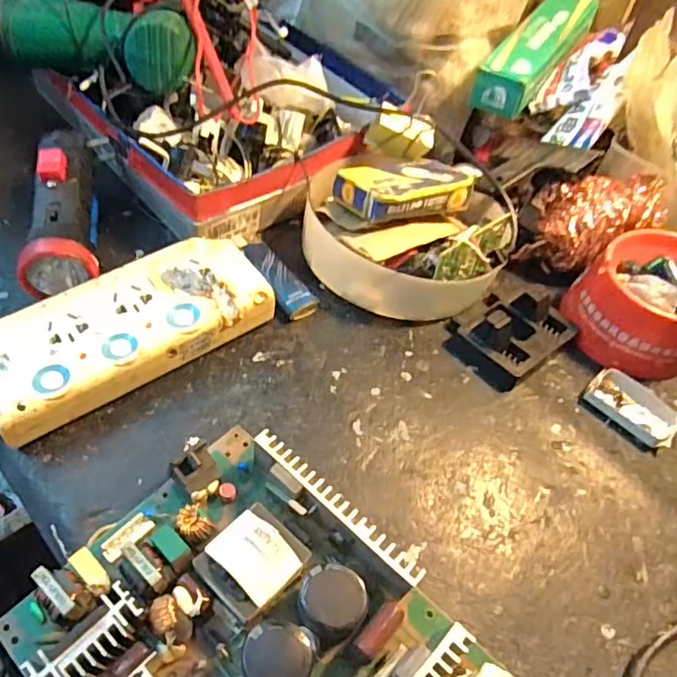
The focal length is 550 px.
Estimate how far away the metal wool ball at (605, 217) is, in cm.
37.2
